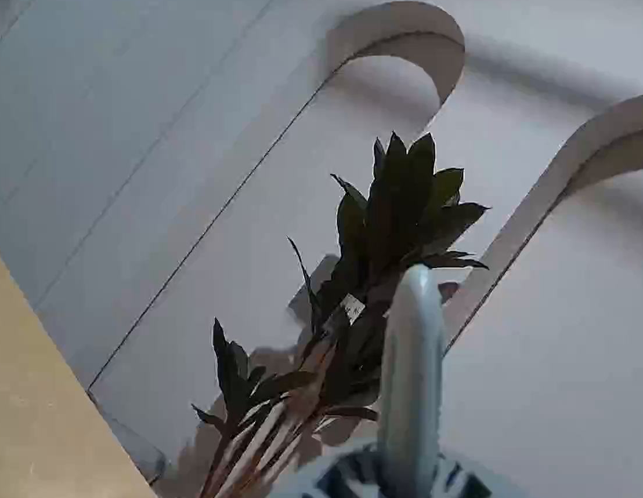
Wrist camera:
Operator: Please estimate how far the spot at pixel x=213, y=123 lies from the spot at pixel x=47, y=241. Use m. No need to be exact.
Robot: About 0.9 meters.
Operator: Work out how far the spot at pixel x=344, y=40 is from the camera's viewpoint. Use m. No need to be exact.
Robot: It's 2.6 meters away.
Operator: Along the viewing direction, how far away is the spot at pixel x=409, y=402 (m)? No need to be exact.
Robot: 0.1 meters, roughly.
Operator: How far back from the lens is the spot at pixel x=183, y=53 (m)? No need to be exact.
Robot: Depth: 2.6 meters.
Operator: Can you tell how far the spot at pixel x=321, y=211 is from the camera (m)? No need to be exact.
Robot: Roughly 2.3 meters.
Operator: Say how much deeper the spot at pixel x=47, y=241 sits than the spot at pixel x=542, y=283. Use m. No need to be exact.
Robot: I'd say 0.8 meters.
Operator: distance camera the spot at pixel x=213, y=123
Use m. No need to be exact.
Robot: Looks like 2.6 meters.
